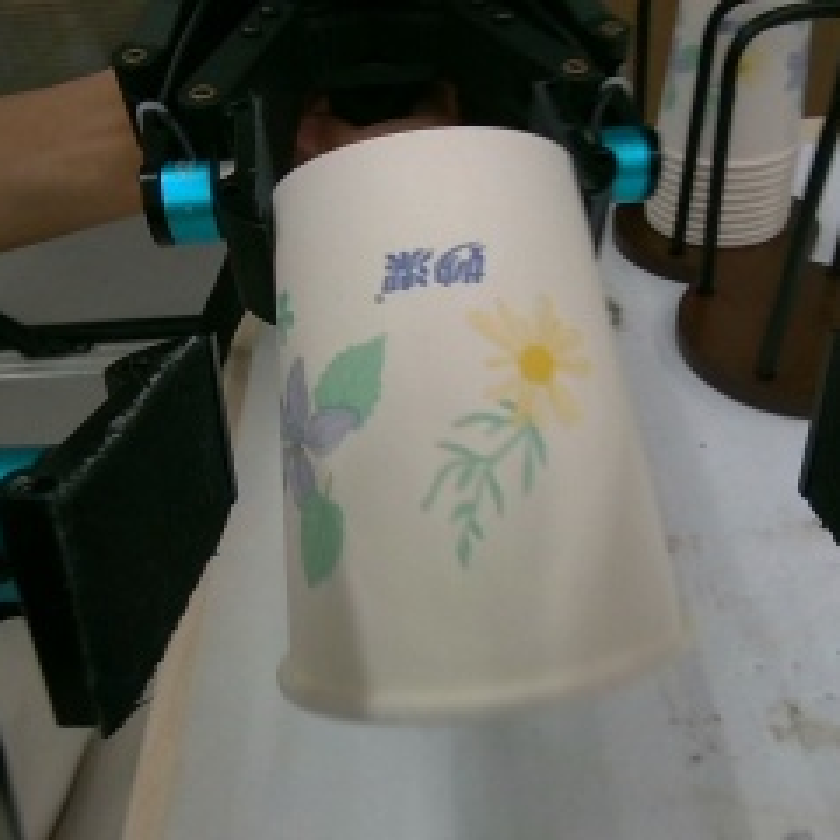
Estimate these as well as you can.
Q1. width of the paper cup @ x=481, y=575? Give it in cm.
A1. It's about 5.2 cm across.

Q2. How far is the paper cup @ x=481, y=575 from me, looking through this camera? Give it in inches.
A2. Looks like 4.0 in.

